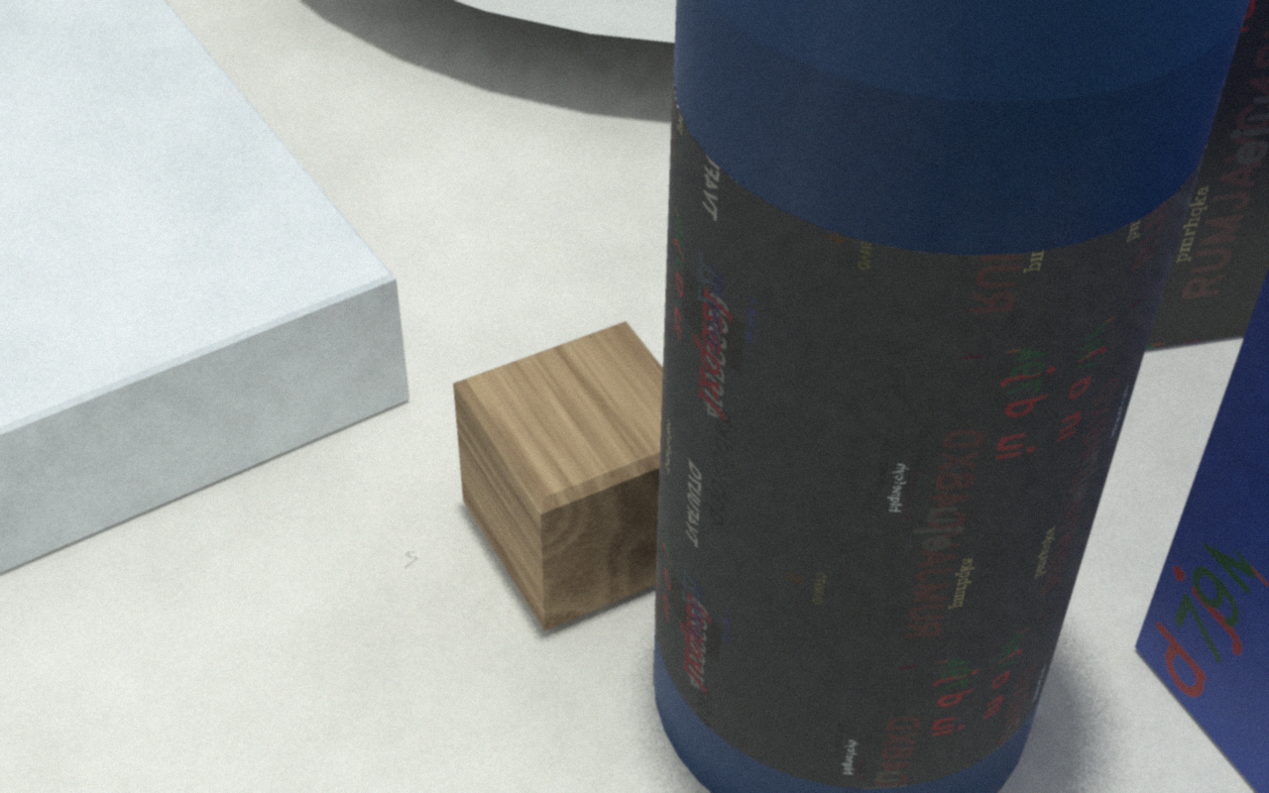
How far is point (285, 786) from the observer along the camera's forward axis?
0.251 m

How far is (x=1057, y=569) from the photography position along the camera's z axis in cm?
21.4

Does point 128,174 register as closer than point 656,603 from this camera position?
No

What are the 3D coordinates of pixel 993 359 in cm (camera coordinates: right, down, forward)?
(3.6, -0.4, 17.8)

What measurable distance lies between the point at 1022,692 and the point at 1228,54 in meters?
0.096

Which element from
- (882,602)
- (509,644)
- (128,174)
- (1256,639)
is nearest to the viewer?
(882,602)

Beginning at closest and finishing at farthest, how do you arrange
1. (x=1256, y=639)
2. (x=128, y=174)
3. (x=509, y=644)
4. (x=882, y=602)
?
(x=882, y=602) → (x=1256, y=639) → (x=509, y=644) → (x=128, y=174)

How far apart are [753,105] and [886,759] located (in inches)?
3.91

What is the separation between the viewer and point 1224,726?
253mm

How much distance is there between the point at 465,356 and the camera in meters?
0.313

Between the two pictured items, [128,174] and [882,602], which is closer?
[882,602]

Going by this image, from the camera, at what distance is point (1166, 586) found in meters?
0.256

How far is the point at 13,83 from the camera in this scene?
0.320 m

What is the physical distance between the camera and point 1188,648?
0.256 metres

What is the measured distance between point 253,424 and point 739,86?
0.470 ft

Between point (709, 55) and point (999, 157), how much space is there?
30 millimetres

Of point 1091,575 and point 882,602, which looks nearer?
point 882,602

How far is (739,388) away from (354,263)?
0.111 metres

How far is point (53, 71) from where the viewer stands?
1.059 feet

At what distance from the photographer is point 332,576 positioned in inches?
10.93

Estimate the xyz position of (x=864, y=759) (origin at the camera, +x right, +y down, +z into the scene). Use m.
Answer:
(0.030, 0.047, 0.229)

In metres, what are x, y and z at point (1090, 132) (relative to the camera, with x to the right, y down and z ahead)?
(0.041, -0.024, 0.160)

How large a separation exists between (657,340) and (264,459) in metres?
0.073
